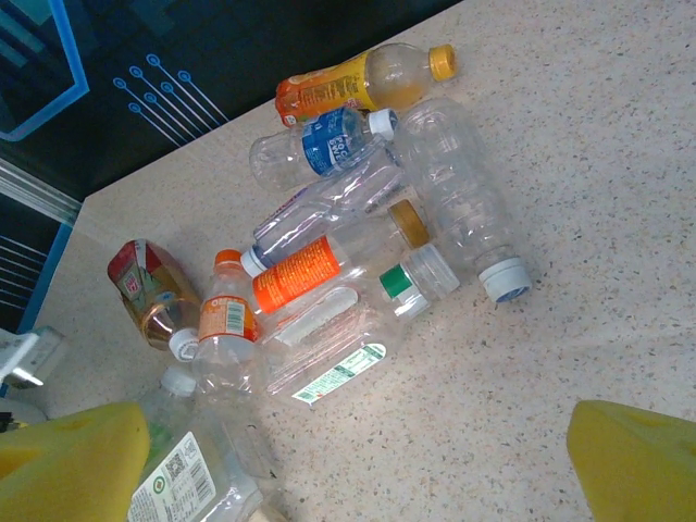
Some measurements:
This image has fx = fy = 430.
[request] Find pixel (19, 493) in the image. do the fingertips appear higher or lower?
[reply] The fingertips are higher in the image.
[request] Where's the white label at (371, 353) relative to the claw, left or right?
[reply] Confirmed: right.
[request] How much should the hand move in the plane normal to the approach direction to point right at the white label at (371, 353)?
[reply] It's 14 mm right and 125 mm down in the gripper's frame.
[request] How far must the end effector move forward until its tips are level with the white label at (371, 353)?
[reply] 185 mm along the approach axis.
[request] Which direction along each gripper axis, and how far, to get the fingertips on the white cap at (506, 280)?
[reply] The TCP reaches the white cap at (506, 280) after a tool-frame translation of 104 mm right, 64 mm down and 186 mm forward.
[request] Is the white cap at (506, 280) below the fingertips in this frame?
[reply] No.
